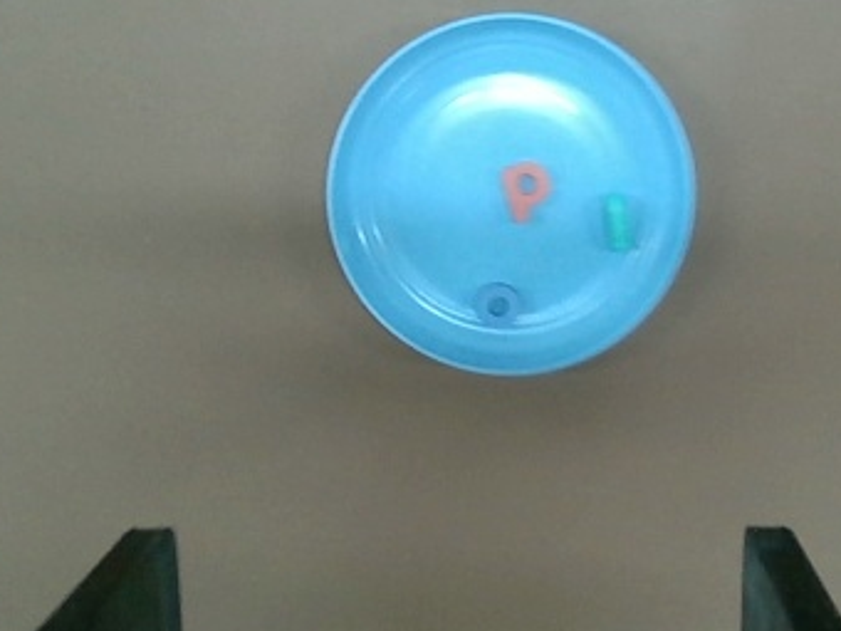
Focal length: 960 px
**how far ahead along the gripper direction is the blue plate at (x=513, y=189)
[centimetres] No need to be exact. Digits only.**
38

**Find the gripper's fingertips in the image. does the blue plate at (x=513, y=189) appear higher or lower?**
higher

